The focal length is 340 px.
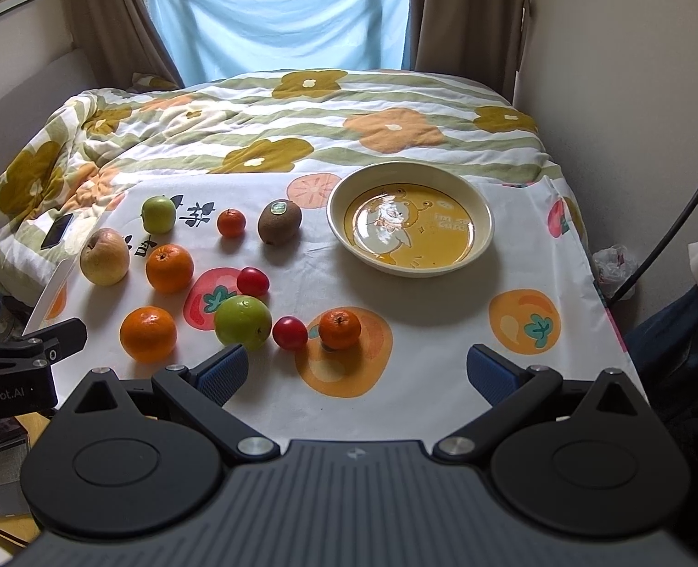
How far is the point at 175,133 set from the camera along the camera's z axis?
0.980 m

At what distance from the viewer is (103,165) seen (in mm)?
919

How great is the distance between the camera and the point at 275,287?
1.206 ft

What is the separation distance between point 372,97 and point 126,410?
1.194 meters

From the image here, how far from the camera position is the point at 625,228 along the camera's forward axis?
2.326 feet

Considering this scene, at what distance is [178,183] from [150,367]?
322 millimetres

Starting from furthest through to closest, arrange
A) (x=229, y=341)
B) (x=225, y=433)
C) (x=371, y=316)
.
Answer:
(x=371, y=316) > (x=229, y=341) > (x=225, y=433)

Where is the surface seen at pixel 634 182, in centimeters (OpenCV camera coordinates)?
(76.3, -25.9, 64.5)

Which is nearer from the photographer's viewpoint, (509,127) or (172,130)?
(509,127)

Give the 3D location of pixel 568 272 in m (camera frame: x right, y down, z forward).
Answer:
(0.252, -0.010, 0.336)

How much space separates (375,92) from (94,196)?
1000 mm

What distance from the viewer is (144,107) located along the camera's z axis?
1075mm

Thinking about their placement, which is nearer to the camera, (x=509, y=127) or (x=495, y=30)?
(x=509, y=127)

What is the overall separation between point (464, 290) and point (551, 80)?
3.813ft

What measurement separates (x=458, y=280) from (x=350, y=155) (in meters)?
0.573

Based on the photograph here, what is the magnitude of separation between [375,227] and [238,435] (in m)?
0.366

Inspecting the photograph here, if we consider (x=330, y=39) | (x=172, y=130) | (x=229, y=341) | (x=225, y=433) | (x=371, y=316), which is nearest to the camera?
(x=225, y=433)

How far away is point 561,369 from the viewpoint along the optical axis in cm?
29.4

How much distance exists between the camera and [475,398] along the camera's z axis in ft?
0.941

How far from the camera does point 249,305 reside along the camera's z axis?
301 millimetres

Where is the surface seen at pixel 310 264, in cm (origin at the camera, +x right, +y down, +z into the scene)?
(-4.3, -2.2, 38.7)

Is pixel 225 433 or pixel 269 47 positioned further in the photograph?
pixel 269 47

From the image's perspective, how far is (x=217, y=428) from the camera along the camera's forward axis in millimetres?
64
